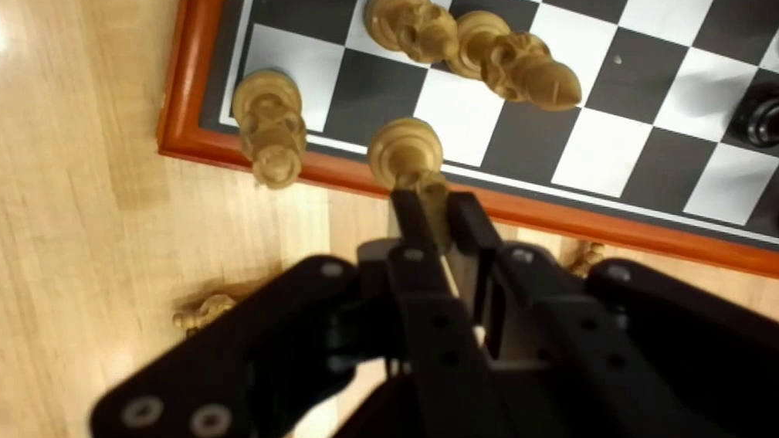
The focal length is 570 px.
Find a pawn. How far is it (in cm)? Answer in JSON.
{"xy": [267, 105], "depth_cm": 20.6}
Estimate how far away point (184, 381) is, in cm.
8.7
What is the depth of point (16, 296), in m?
0.306
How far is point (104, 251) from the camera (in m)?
0.297
